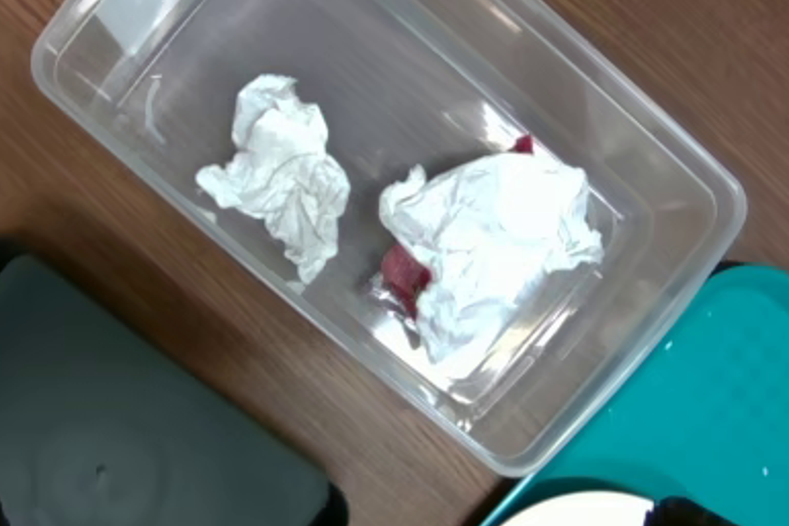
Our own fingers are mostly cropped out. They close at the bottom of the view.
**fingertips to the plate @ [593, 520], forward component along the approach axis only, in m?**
0.240 m

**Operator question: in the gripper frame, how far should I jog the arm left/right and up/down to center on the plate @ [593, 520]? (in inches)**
6.6 in to the right; 9.6 in down

